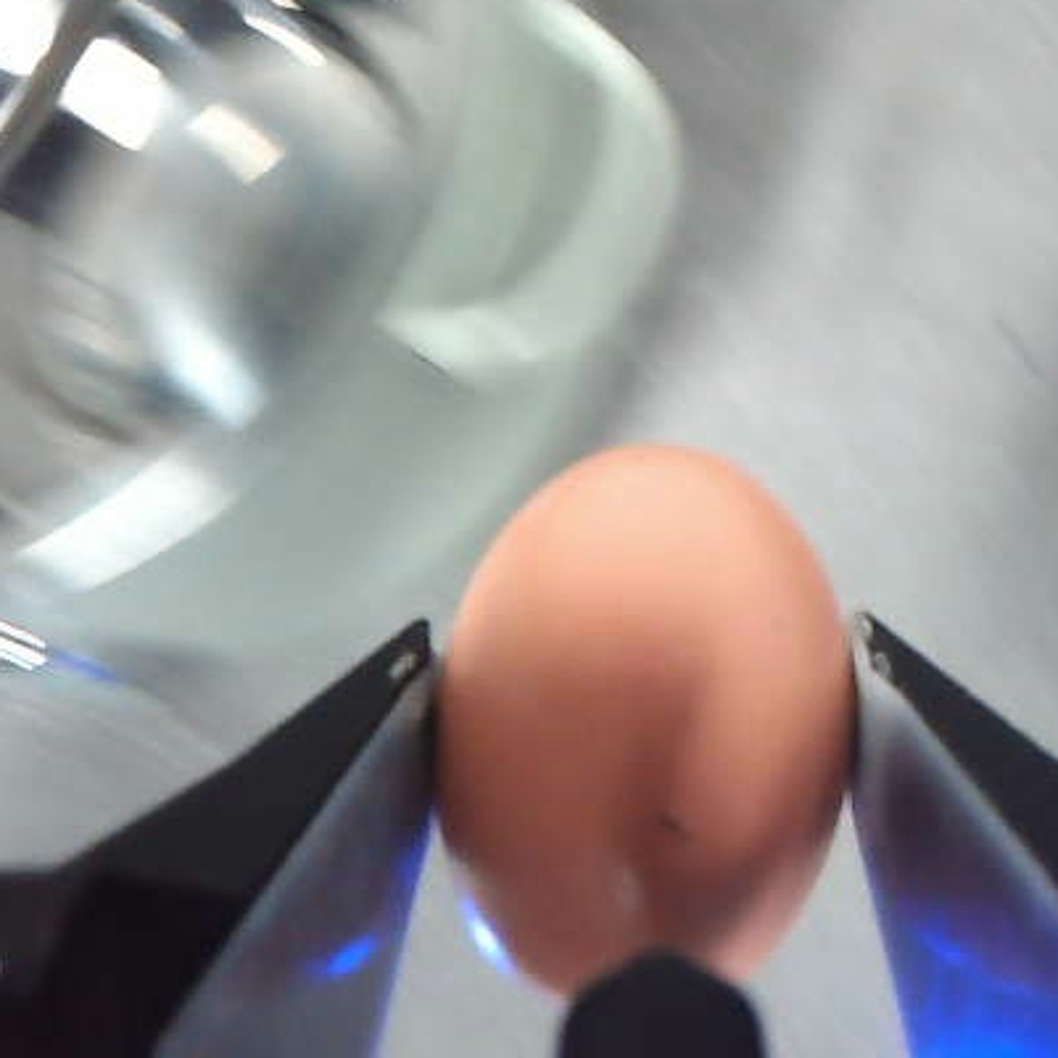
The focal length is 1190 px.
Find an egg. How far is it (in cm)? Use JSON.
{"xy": [650, 700], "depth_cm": 10.3}
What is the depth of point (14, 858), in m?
0.35
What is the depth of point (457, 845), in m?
0.11
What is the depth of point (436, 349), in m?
0.23
